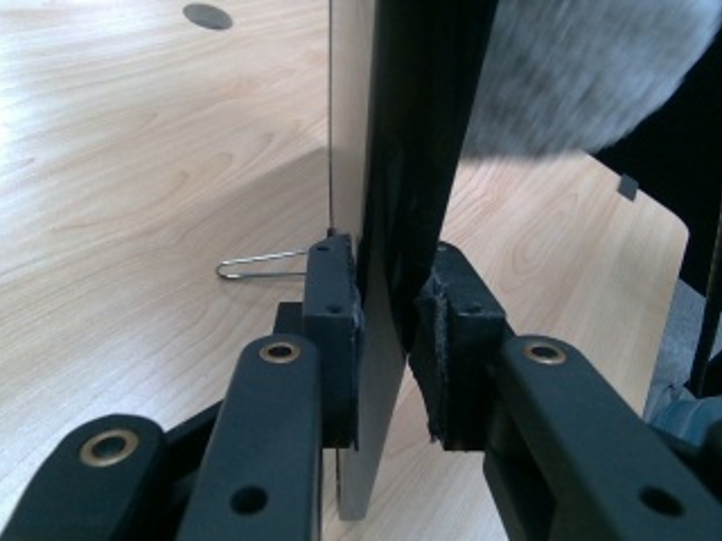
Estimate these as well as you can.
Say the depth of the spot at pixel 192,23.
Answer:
approximately 46 cm
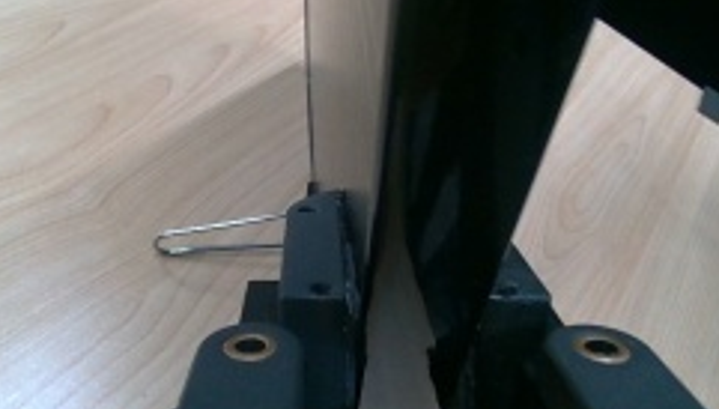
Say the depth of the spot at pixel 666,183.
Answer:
approximately 46 cm
